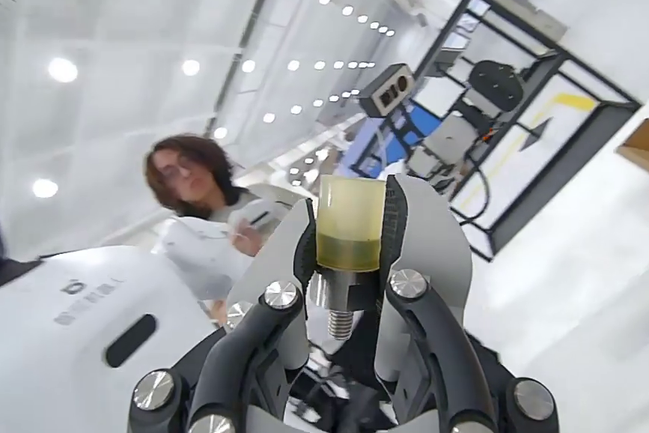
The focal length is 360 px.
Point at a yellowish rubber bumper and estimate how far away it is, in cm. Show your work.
Pixel: (348, 229)
Opposite edges: (343, 271), (351, 178)
Apparent span = sqrt((351 - 343)^2 + (271 - 178)^2) = 93 px
Physical span: about 3.0 cm
Distance = focal length * physical span / apparent span = 360 * 3.0 / 93 = 11.6 cm
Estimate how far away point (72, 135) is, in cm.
347.2
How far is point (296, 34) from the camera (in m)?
5.380
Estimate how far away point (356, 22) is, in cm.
560.6
